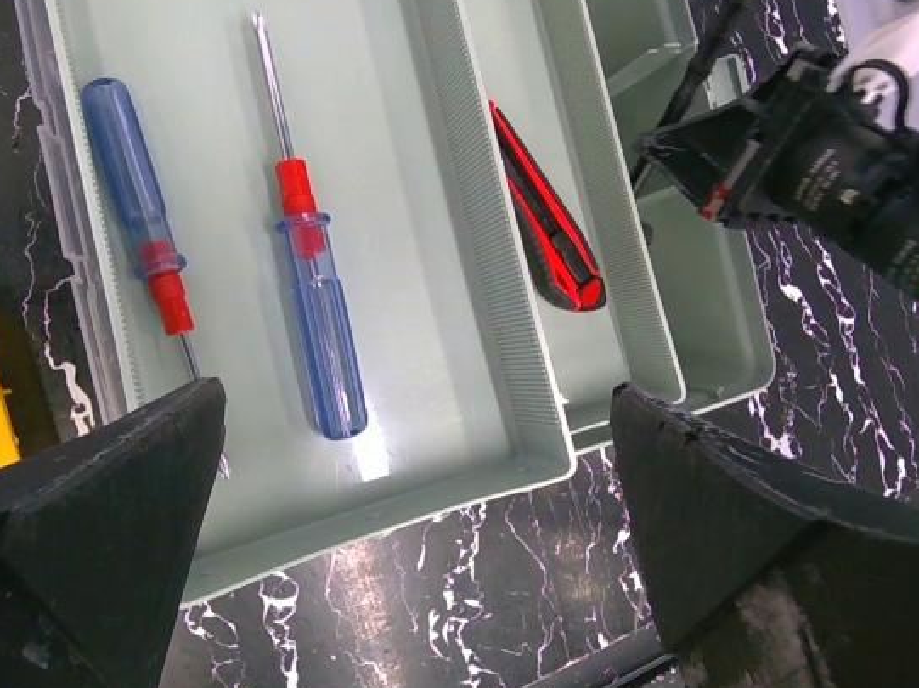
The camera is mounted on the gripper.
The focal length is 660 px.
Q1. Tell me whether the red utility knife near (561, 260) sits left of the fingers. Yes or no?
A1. no

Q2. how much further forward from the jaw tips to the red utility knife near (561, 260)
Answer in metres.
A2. 0.197 m

